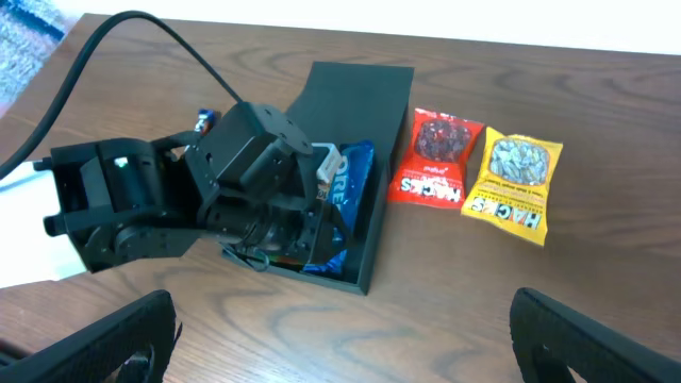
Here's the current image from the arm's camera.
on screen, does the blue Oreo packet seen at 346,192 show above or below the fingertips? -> above
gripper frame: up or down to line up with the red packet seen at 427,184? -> down
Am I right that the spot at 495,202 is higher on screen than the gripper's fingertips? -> yes
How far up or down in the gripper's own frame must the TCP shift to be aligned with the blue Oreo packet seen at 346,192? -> down 11.5 cm
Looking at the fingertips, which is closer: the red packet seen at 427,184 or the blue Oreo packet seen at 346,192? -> blue Oreo packet
